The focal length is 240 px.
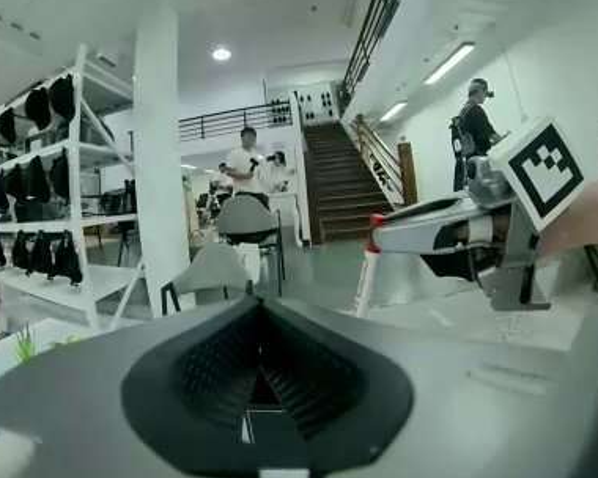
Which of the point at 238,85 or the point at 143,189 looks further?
the point at 238,85

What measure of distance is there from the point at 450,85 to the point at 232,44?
520.1 cm

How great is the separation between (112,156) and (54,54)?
165.2cm

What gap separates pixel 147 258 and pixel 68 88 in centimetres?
106.6

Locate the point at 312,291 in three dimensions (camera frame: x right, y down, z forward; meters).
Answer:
(0.107, 0.411, 1.891)

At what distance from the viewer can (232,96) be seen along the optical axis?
5588 mm

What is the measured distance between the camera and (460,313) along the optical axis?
151.1 cm

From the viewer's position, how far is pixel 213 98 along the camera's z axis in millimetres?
5586

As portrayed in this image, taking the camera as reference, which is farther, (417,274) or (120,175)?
(120,175)

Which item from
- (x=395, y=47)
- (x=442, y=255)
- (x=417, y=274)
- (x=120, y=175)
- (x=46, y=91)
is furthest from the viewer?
(x=120, y=175)

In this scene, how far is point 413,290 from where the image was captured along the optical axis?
1.72m

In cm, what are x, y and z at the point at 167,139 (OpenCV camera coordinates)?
(-82.4, -61.2, 125.5)

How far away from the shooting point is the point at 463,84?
9.362ft

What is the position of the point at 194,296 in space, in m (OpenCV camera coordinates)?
(-0.728, 0.434, 1.611)

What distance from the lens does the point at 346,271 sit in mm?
2240

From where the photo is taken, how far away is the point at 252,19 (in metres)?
3.94

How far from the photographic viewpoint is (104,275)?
1285 millimetres

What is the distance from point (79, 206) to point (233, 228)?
3.219 feet

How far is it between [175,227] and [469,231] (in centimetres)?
151.1

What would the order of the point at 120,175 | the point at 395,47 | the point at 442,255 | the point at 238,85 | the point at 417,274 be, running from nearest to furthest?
the point at 442,255
the point at 417,274
the point at 395,47
the point at 120,175
the point at 238,85

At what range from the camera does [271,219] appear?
1706mm

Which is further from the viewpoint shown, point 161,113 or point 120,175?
point 120,175

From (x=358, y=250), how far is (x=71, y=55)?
3.68m
